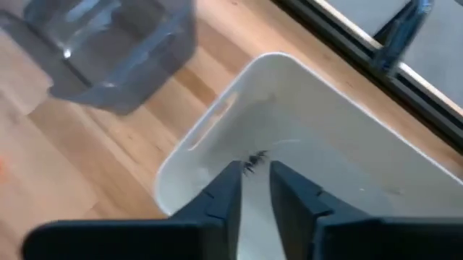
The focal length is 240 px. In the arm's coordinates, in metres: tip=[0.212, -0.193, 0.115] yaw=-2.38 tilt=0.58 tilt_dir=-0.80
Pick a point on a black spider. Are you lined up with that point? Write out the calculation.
Black spider: pixel (254, 160)
Spot straight below the gripper: (246, 176)
Offset right in the picture: about 0.007 m
Offset up in the picture: about 0.015 m
Picture right, in the arm's axes = (cos(yaw), sin(yaw)) = (cos(-2.38), sin(-2.38)) = (-0.724, -0.690)
Picture up, in the arm's axes = (-sin(yaw), cos(yaw)) = (0.690, -0.724)
Move = offset right * picture right + offset up * picture up = 0.007 * (-0.724, -0.690) + 0.015 * (0.690, -0.724) = (0.005, -0.016) m
Target = tip + move = (0.212, -0.193) + (0.005, -0.016) = (0.217, -0.209) m
Distance to move = sqrt(0.005^2 + (-0.016)^2) = 0.017 m
Lined up (within 0.02 m)? 0.017 < 0.02, so yes
